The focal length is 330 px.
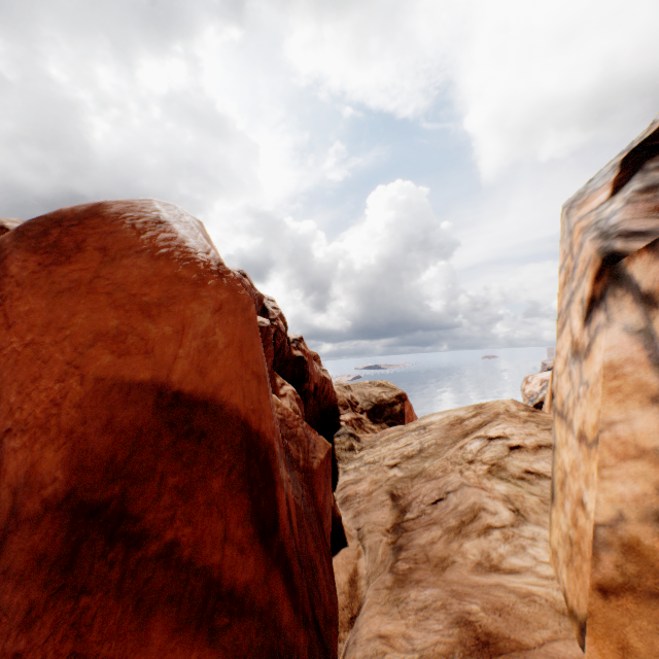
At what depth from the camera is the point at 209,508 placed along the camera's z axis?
1434 mm

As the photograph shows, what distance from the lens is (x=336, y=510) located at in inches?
434

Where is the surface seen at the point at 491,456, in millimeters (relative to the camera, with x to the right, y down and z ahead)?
(5783, 4535, 11750)

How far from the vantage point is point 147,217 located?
2.42 metres

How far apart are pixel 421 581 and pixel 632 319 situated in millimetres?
6351

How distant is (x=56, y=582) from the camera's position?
1136mm

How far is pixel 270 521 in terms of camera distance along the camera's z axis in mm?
1599

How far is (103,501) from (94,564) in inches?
8.0

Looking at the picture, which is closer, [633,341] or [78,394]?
[78,394]

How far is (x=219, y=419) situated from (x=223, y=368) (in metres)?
0.28

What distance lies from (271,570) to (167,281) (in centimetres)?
162

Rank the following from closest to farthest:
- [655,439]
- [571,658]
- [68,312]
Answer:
[68,312] → [655,439] → [571,658]

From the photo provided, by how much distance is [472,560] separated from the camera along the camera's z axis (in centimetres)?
711

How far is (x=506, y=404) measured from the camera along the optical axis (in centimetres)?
1521

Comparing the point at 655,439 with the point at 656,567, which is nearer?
the point at 656,567

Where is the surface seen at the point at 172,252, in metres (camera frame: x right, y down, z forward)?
(-1.04, -0.51, 2.17)

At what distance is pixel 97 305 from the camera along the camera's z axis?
178cm

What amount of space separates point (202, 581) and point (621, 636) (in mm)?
4907

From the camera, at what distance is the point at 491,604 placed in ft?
18.6

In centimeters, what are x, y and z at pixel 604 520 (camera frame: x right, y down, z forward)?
(345, 239, 412)

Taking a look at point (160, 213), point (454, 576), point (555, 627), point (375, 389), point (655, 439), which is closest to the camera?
point (160, 213)

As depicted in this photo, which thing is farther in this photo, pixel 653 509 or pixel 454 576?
pixel 454 576

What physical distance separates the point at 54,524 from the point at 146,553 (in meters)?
0.35
